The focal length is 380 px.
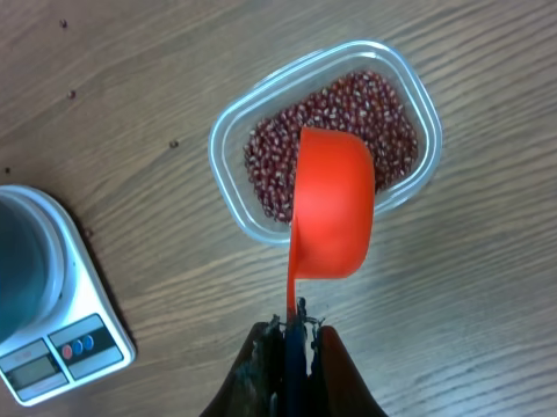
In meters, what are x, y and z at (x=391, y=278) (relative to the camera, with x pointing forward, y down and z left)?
(0.326, 0.062, -0.100)

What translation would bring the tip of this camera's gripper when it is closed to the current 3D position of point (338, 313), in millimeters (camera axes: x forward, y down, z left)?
(246, 61, -48)

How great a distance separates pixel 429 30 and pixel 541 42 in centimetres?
8.7

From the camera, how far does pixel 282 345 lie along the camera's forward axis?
8.0cm

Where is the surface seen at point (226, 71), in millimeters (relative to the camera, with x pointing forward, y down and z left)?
(353, -128, 47)

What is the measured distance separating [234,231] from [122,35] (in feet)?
0.73

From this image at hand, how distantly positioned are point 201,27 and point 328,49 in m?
0.16

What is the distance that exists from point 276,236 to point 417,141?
0.13 meters

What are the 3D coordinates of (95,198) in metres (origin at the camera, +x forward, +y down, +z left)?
(0.399, -0.010, 0.186)

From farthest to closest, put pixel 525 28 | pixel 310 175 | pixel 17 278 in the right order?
pixel 17 278
pixel 525 28
pixel 310 175

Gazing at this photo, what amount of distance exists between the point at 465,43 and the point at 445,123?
6.7 centimetres

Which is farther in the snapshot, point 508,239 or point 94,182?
point 94,182

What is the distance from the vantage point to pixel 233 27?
348 mm

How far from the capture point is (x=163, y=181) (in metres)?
0.38

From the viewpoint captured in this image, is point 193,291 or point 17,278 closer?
point 17,278

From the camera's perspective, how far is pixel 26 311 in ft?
1.13

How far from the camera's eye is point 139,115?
38.0cm

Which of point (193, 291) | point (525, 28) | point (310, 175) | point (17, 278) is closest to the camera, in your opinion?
point (310, 175)

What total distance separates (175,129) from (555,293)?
366 millimetres

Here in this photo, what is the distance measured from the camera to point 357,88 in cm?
28.5

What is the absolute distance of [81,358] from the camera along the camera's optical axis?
15.63 inches

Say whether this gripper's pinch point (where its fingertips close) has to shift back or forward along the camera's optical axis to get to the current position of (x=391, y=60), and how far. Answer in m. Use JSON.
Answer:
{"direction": "forward", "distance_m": 0.154}

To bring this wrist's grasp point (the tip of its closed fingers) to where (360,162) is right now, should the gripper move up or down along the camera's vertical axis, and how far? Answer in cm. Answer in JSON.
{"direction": "up", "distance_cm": 5.1}

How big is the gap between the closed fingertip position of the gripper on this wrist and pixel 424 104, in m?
0.20

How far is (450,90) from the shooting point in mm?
302

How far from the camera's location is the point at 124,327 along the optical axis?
40.1 centimetres
